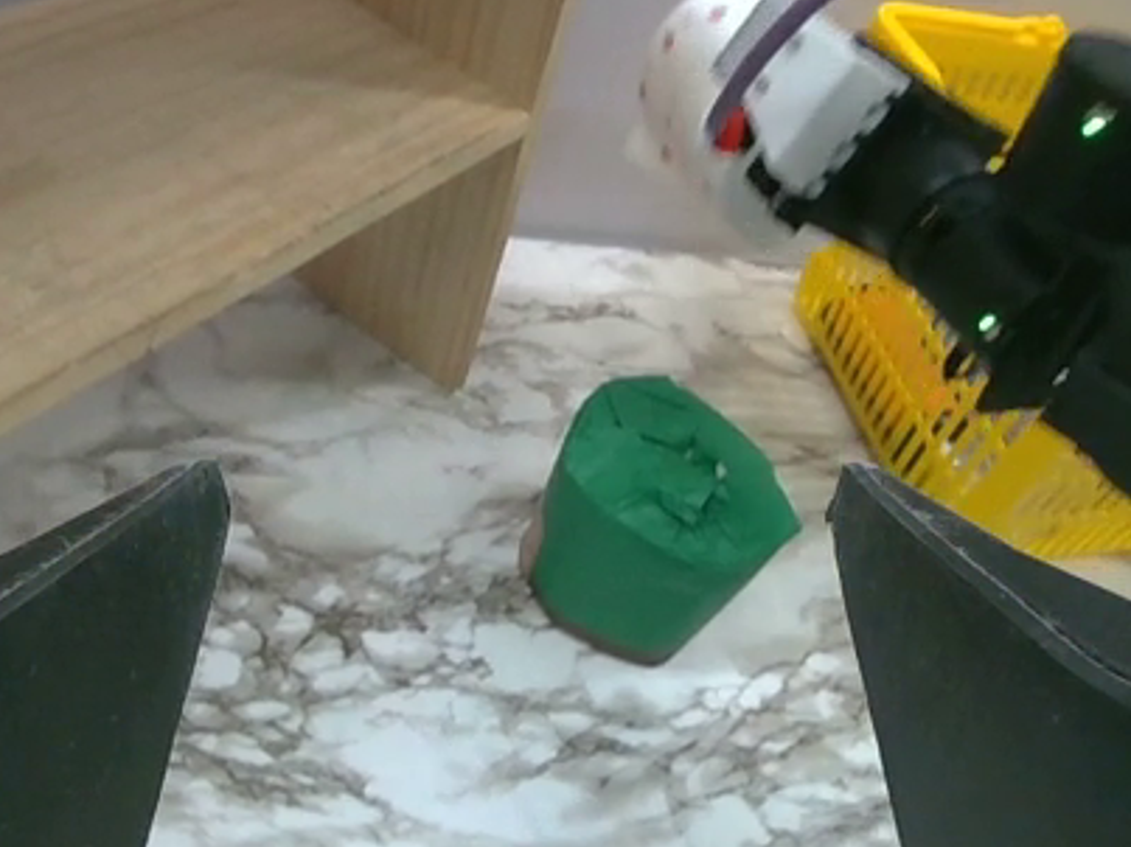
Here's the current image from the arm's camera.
- What's the minimum gripper opening that fits around the green roll seen at (666,509)? A rough figure will do.
- Approximately 141 mm.
- What distance is there between the green roll seen at (666,509) and the yellow basket seen at (1003,469)? A rough figure will do.
- Approximately 229 mm.
- Where along the depth axis is the yellow basket seen at (1003,469), counting from the camera? A rough figure will do.
- Approximately 631 mm.
